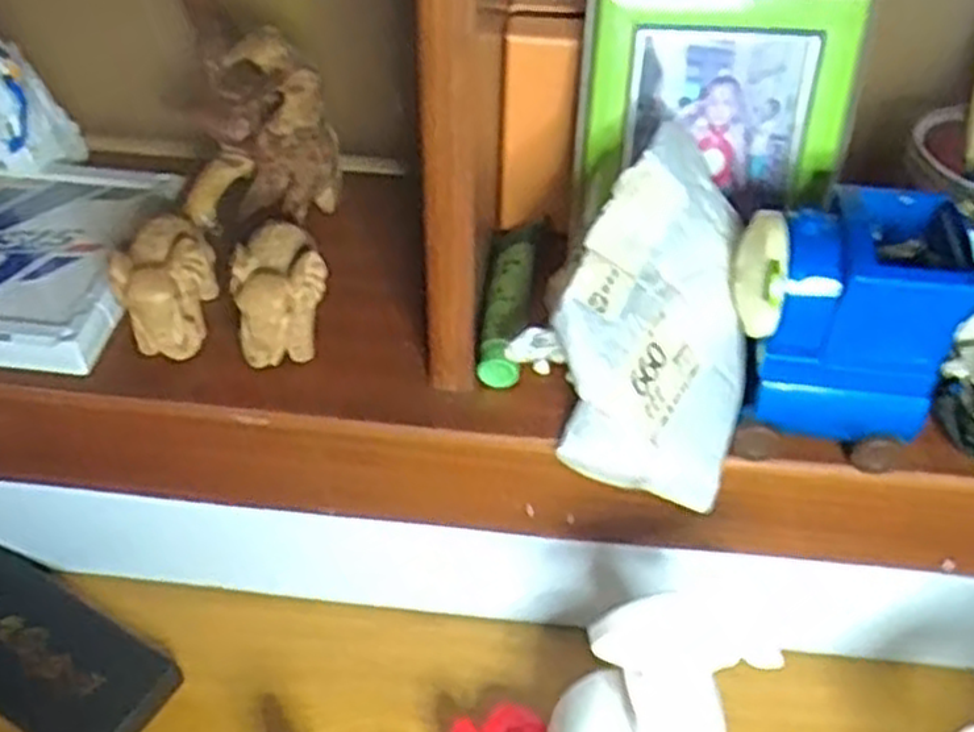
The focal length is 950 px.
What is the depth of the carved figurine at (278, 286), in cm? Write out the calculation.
Opposite edges: (276, 220), (276, 367)
Physical span ≈ 7.5 cm
Span in pixels = 367 - 220 = 147 px
Distance from the camera = focal length · physical span / span in pixels = 950 · 7.5 / 147 = 48.5 cm
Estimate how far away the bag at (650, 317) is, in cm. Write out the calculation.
Opposite edges: (667, 120), (682, 507)
Physical span ≈ 17.5 cm
Span in pixels = √((682 - 667)² + (507 - 120)²) = 387 px
Distance from the camera = focal length · physical span / span in pixels = 950 · 17.5 / 387 = 43.0 cm
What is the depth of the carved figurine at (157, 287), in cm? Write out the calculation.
Opposite edges: (174, 214), (174, 361)
Physical span ≈ 7.6 cm
Span in pixels = 361 - 214 = 147 px
Distance from the camera = focal length · physical span / span in pixels = 950 · 7.6 / 147 = 49.1 cm
